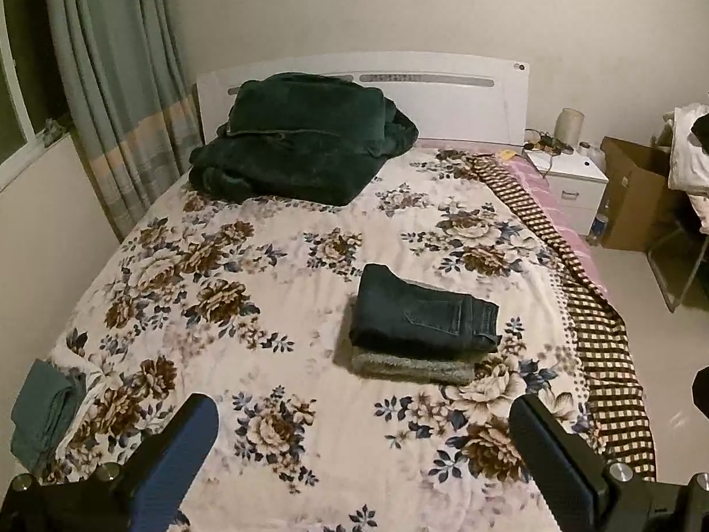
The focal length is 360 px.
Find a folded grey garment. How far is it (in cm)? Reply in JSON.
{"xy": [414, 366], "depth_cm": 74.0}
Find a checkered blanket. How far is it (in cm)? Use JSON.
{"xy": [590, 316], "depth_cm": 84.1}
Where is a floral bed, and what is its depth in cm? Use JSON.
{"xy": [254, 304], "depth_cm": 93.0}
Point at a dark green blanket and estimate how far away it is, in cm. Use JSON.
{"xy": [295, 147], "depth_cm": 127.0}
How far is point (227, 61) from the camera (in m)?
1.539
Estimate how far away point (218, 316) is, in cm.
90.5
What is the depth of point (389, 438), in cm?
67.8
